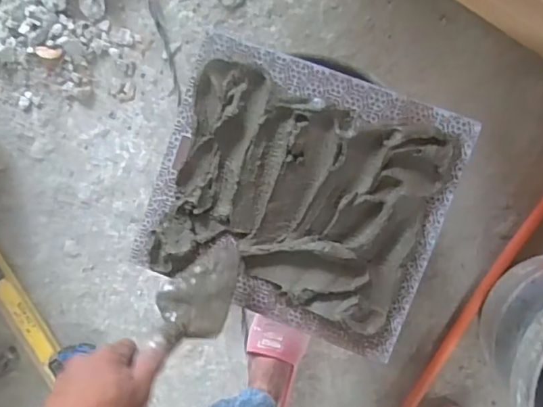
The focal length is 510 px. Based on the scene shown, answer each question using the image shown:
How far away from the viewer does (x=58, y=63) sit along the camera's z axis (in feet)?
3.221

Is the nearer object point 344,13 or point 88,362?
point 88,362

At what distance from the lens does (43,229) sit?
3.299 feet

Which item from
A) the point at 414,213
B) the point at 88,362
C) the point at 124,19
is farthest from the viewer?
the point at 124,19

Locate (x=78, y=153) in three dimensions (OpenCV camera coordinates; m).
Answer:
(-0.365, -0.096, 0.992)

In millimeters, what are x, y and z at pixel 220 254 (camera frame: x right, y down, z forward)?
(-57, 57, 580)

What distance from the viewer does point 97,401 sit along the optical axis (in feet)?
1.327

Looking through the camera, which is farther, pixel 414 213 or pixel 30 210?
pixel 30 210

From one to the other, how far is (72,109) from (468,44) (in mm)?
733

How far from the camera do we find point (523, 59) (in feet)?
2.819

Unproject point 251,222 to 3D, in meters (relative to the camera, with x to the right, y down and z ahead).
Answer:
(-0.024, 0.023, 0.608)

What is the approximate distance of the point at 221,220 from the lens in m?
0.610

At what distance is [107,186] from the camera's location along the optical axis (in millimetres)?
980

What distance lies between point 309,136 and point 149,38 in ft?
1.681

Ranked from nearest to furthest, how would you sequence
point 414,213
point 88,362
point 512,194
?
point 88,362 → point 414,213 → point 512,194

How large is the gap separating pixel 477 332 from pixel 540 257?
0.167m

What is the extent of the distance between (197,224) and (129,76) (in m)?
0.469

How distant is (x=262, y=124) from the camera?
0.595 m

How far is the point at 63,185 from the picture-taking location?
0.994 m

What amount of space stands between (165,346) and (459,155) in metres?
0.369

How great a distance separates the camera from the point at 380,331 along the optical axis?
591 mm

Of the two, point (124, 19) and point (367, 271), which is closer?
point (367, 271)

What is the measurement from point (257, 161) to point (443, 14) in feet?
1.634
